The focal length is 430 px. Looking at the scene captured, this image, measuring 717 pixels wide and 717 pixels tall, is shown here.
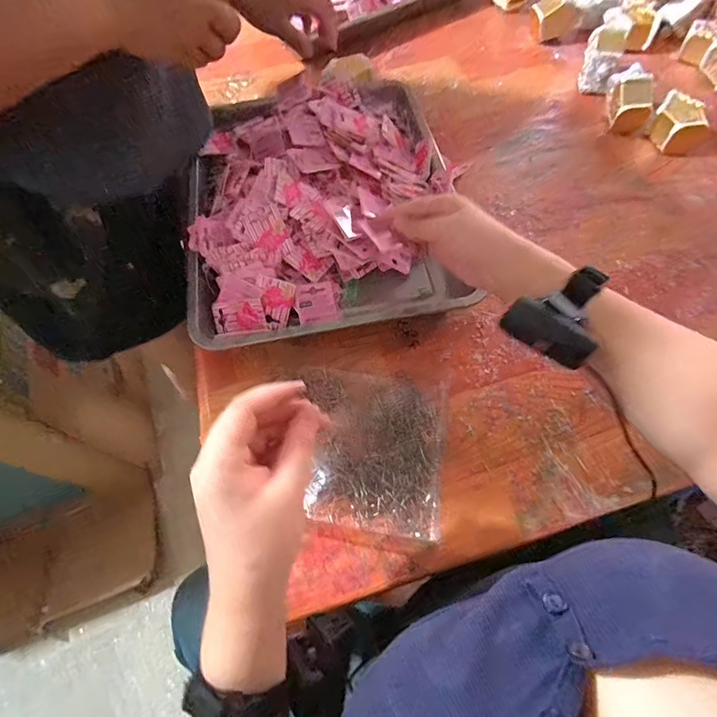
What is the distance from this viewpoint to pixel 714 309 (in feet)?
1.64

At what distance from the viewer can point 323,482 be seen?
0.42 meters

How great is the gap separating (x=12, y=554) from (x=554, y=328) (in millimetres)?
1376

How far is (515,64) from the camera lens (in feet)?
2.44

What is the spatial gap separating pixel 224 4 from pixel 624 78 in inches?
21.67

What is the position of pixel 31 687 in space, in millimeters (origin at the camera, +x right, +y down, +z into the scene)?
(-738, 742, 959)

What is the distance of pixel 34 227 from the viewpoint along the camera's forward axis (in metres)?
0.46

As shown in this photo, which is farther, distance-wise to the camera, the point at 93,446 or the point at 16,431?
the point at 93,446

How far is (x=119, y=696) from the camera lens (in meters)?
0.97

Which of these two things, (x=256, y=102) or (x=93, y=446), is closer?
(x=256, y=102)

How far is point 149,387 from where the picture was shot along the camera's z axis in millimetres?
1224

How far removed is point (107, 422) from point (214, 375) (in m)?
0.69

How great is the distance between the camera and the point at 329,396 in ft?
1.53

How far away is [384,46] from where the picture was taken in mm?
825

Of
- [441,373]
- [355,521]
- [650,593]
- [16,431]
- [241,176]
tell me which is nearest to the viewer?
[650,593]

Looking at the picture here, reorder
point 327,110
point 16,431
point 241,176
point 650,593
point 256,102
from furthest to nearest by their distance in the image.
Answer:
point 16,431, point 256,102, point 327,110, point 241,176, point 650,593

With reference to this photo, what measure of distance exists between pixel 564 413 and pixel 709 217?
353mm

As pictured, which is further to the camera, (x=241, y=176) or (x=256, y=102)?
(x=256, y=102)

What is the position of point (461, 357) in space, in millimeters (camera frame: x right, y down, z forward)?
(119, -2, 491)

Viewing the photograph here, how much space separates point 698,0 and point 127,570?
1626mm

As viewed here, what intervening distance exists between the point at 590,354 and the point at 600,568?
0.17 meters

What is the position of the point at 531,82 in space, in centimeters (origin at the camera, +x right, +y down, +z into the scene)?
(29.4, -46.8, 72.1)

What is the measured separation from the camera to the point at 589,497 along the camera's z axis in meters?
0.41
